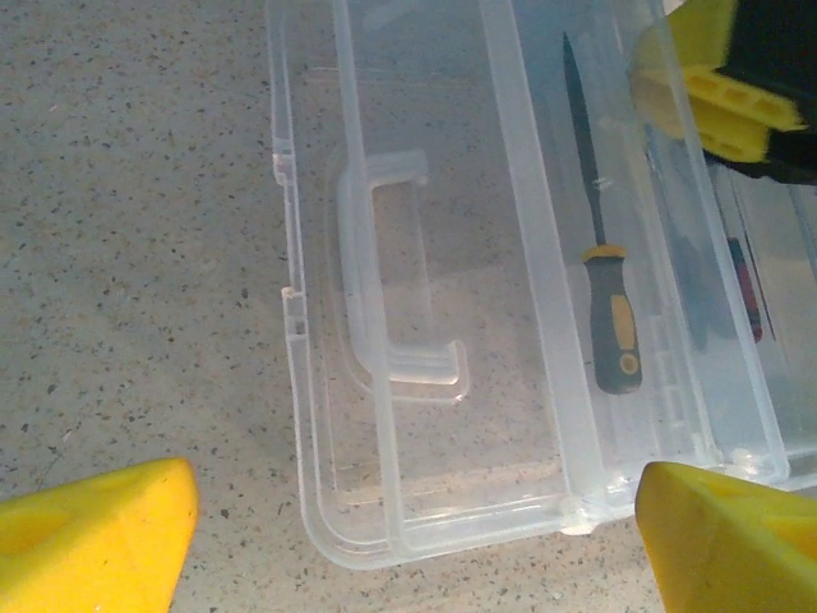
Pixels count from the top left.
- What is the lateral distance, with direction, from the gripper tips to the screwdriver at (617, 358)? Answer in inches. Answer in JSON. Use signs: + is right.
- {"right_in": 3.1}
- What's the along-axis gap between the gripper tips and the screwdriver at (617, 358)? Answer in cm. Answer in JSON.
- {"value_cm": 9.8}
